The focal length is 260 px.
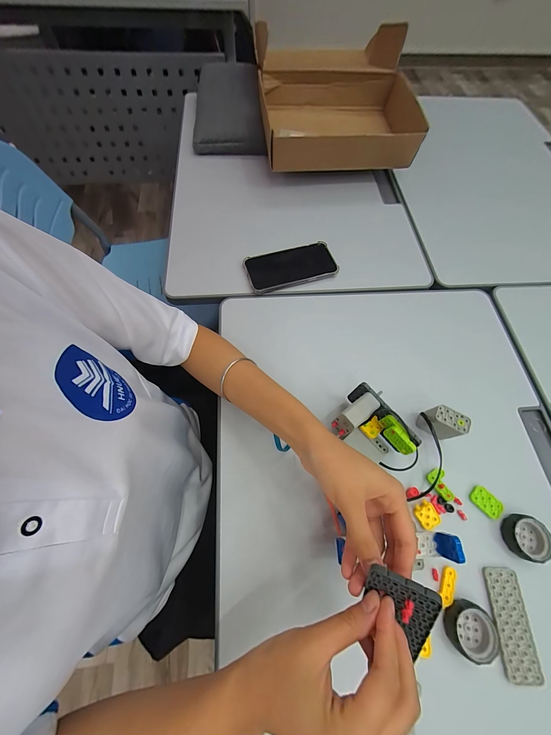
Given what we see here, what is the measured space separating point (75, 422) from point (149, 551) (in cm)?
18.4

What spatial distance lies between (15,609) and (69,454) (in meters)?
0.09

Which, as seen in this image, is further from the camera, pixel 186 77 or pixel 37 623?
pixel 186 77

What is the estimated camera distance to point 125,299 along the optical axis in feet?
0.89

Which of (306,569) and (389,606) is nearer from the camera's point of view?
(389,606)

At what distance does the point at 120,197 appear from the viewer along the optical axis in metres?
1.35

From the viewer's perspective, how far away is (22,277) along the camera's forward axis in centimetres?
18.6

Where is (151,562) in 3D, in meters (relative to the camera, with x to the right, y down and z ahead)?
(-0.138, 0.217, 0.295)

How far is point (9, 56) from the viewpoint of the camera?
0.76 meters

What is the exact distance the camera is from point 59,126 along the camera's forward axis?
834mm

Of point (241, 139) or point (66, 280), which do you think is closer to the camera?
point (66, 280)

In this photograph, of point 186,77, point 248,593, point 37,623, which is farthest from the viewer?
point 186,77

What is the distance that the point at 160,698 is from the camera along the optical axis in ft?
0.76

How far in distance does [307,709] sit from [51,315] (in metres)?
0.33

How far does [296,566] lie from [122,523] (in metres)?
0.20

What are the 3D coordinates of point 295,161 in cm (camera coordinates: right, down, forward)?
(3.9, -39.9, 51.2)

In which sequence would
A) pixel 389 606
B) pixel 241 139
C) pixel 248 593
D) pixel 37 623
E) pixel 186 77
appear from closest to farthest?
1. pixel 37 623
2. pixel 389 606
3. pixel 248 593
4. pixel 241 139
5. pixel 186 77

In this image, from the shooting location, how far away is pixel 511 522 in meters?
0.34

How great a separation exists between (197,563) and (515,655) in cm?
40.6

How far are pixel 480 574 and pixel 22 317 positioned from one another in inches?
20.72

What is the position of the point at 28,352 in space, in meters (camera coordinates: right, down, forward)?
(-0.167, -0.010, 0.178)

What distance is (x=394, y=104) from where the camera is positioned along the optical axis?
1.906ft

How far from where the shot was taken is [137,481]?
0.24 metres
